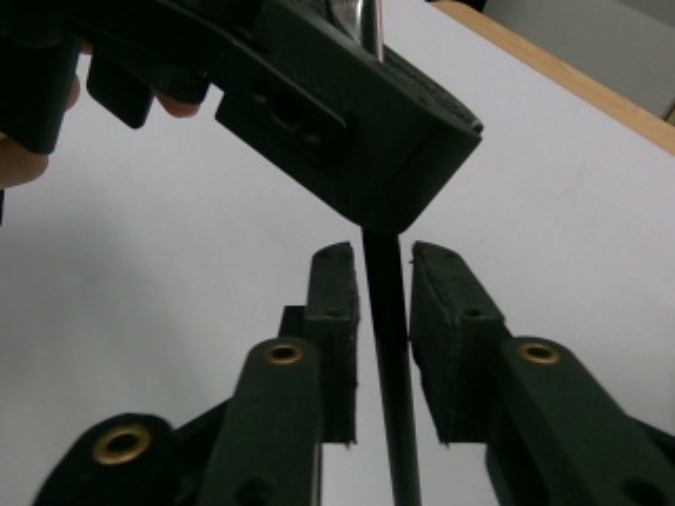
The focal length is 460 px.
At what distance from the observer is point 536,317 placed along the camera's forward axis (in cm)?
24.3

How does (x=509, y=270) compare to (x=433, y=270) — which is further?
(x=509, y=270)

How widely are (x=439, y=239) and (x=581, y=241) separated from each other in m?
0.093

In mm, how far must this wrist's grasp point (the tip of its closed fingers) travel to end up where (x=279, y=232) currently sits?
160

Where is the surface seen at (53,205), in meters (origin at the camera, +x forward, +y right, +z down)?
(0.260, -0.161, -0.027)

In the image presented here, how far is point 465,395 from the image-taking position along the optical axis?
0.252 feet

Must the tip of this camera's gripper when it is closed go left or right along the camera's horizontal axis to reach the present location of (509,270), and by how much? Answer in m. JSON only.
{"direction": "right", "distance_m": 0.089}

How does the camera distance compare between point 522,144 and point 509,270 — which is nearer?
point 509,270

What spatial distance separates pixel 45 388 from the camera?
0.191 meters

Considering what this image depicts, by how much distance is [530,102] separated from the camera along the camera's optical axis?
402 millimetres

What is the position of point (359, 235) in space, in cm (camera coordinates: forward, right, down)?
(27.1, 1.3, -1.1)

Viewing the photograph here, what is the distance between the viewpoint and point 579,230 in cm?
29.4

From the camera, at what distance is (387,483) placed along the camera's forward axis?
0.588 ft

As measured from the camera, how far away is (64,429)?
18.1cm

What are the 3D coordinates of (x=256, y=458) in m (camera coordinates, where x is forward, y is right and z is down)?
(0.050, -0.009, 0.023)

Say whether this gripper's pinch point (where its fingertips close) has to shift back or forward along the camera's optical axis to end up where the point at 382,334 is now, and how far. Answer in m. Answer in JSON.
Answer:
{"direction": "back", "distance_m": 0.021}

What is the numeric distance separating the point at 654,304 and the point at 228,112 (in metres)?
0.275

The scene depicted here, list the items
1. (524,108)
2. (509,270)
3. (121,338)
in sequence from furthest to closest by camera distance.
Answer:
(524,108), (509,270), (121,338)

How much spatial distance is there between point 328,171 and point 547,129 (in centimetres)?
35.5

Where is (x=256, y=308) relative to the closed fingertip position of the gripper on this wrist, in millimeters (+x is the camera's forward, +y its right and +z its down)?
(116, -51, 19)

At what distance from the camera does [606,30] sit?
130.6 cm

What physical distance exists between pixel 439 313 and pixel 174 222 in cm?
21.4

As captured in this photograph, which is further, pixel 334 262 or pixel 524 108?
pixel 524 108

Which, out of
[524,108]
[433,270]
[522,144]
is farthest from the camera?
[524,108]

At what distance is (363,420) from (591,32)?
5.063ft

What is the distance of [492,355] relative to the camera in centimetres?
7.4

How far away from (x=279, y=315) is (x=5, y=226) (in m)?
0.158
